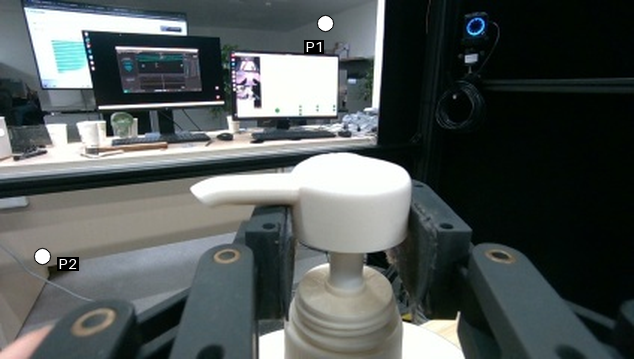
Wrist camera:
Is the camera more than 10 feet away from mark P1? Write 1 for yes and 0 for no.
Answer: 1
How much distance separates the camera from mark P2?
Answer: About 4.1 feet.
